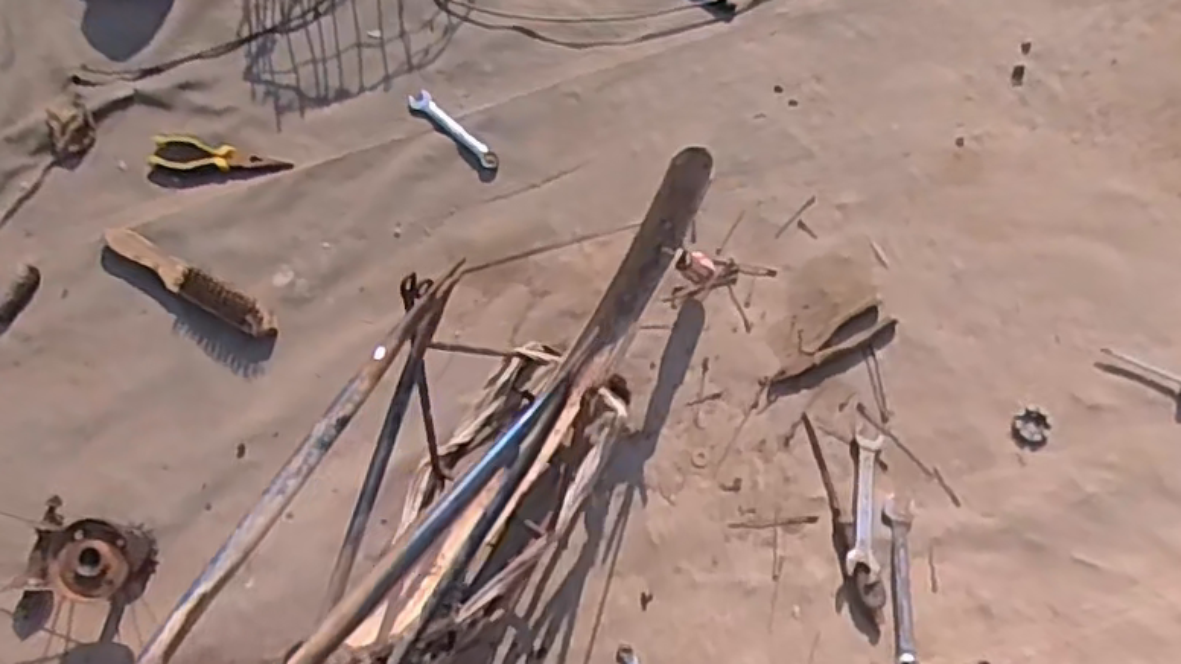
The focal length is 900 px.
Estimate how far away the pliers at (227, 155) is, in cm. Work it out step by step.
Edge pixels: (154, 148), (293, 167)
Real size across the line of sight ≈ 17.7 cm
Size in the image = sqrt((293 - 154)^2 + (167 - 148)^2) = 140 px
Distance from the camera = focal length * real size / size in the image = 900 * 17.7 / 140 = 113.8 cm
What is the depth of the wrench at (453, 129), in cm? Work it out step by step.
Edge pixels: (413, 95), (494, 169)
Real size across the line of sight ≈ 14.0 cm
Size in the image = sqrt((494 - 413)^2 + (169 - 95)^2) = 110 px
Distance from the camera = focal length * real size / size in the image = 900 * 14.0 / 110 = 114.5 cm
